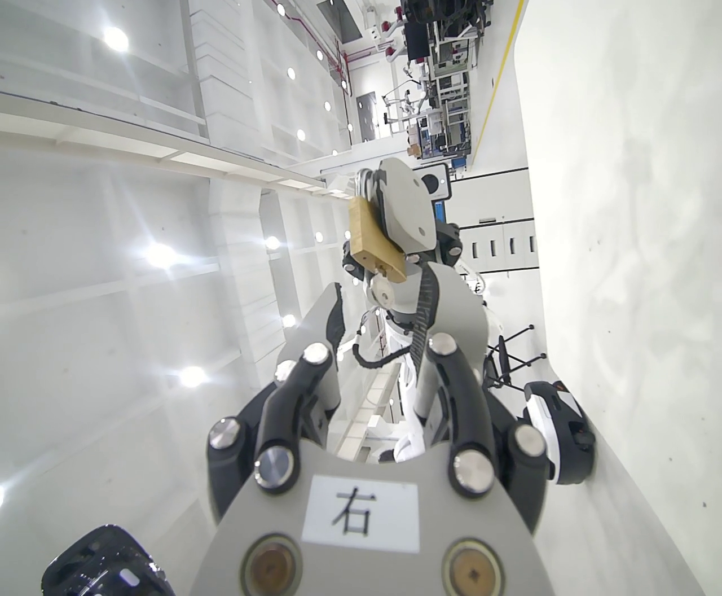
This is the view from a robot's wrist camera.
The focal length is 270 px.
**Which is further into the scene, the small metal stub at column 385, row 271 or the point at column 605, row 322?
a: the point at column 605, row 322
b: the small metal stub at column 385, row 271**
a

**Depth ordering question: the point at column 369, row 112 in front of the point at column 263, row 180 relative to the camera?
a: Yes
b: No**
b

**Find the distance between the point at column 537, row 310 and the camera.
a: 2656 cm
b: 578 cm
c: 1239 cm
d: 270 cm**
d

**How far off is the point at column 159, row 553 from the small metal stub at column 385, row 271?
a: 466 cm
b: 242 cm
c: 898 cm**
a

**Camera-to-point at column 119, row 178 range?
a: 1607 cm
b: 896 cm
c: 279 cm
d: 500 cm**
c

